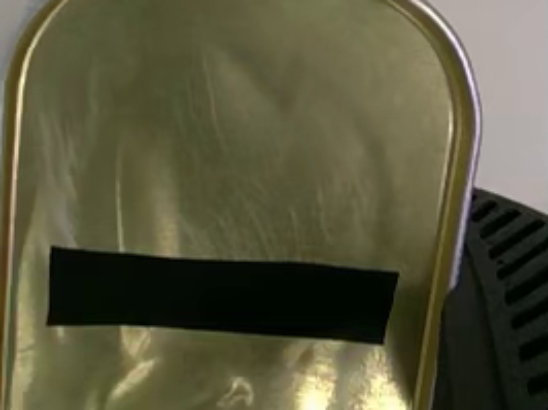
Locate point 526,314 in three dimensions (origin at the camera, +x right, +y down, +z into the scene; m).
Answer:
(0.030, 0.013, 0.096)

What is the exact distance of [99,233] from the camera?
0.102m

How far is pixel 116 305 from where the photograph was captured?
0.104 meters

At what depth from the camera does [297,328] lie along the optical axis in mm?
106

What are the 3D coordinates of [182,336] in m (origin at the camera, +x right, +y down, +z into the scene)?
(-0.012, 0.017, 0.105)

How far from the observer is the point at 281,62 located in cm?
10.0

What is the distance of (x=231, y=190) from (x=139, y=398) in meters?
0.029

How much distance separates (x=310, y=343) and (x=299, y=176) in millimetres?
22

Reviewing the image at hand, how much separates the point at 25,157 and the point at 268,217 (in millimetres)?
31

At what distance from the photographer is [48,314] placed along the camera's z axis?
4.06 inches

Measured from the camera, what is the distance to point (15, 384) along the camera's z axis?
0.104 metres

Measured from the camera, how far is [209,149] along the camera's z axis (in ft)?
0.333

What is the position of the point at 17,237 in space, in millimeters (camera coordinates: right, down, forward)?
(-32, 4, 101)

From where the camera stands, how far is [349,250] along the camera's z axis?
105 millimetres

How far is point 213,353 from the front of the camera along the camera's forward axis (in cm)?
10.6
